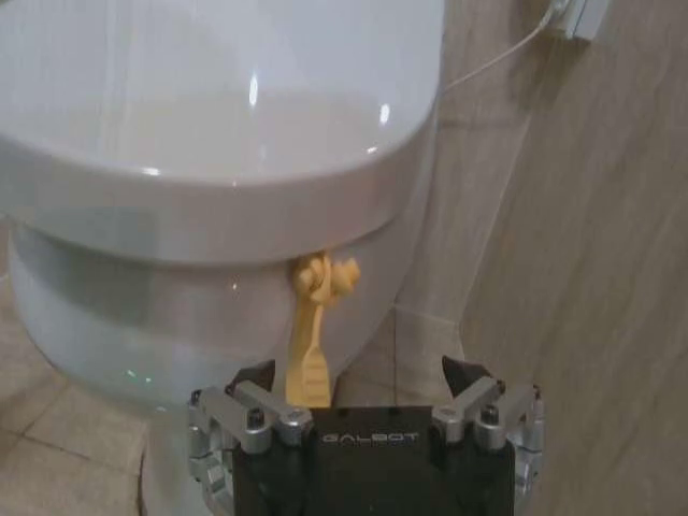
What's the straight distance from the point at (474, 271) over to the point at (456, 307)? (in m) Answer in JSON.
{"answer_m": 0.09}
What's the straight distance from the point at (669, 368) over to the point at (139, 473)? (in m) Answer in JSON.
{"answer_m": 0.67}
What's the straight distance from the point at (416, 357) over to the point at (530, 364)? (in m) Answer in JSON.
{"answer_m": 0.25}
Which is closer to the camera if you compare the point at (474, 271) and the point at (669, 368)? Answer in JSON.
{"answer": "point at (669, 368)"}
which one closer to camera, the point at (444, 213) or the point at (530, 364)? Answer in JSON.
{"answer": "point at (530, 364)"}
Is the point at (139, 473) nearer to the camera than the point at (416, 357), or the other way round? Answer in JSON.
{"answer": "point at (139, 473)"}
